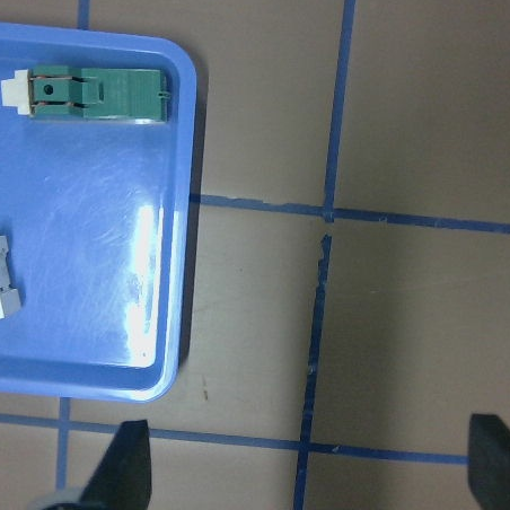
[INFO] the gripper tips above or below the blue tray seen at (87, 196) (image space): below
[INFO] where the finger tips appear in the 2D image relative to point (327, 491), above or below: above
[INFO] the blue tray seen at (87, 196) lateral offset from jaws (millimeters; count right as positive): -182
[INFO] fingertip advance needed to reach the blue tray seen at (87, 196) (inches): 13
